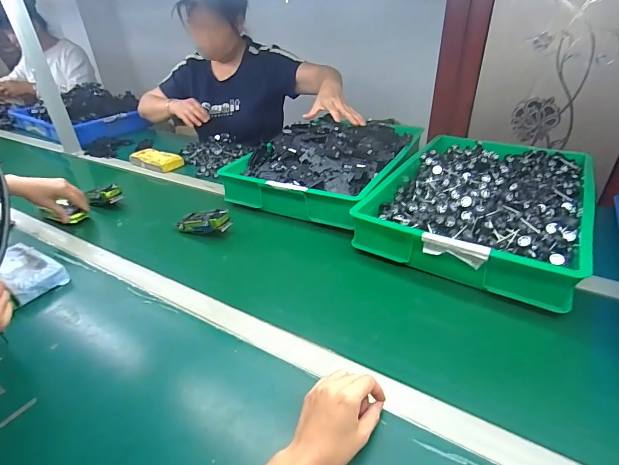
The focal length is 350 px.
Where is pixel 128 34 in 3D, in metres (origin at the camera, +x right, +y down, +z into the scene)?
(-1.110, -1.217, 2.162)

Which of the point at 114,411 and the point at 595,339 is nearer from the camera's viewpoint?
the point at 114,411

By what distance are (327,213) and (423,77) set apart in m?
1.132

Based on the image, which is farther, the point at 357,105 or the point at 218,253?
the point at 357,105

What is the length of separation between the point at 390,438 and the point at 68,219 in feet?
2.650

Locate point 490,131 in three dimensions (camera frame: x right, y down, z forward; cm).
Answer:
(81.0, -45.1, 157.9)

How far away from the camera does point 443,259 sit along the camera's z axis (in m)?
0.584

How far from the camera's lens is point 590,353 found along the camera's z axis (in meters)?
0.462

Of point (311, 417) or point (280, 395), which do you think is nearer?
point (311, 417)

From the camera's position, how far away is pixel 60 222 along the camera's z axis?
82.1 centimetres

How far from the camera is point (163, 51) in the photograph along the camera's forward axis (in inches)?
88.76

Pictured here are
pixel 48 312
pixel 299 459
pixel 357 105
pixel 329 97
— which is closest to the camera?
pixel 299 459

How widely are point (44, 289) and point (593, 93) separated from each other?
1.814 m

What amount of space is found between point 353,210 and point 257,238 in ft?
0.763

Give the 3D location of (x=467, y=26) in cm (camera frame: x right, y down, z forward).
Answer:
(62.0, -80.5, 137.9)

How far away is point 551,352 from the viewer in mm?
478

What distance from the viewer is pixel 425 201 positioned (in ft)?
2.247

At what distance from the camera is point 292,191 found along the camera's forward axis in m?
0.747

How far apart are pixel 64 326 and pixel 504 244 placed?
2.304 ft

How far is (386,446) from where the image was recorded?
37.5 cm

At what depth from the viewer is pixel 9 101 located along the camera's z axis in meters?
1.661

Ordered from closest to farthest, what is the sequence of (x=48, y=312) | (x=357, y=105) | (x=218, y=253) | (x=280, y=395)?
(x=280, y=395) < (x=48, y=312) < (x=218, y=253) < (x=357, y=105)

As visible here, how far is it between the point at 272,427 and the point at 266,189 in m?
0.497
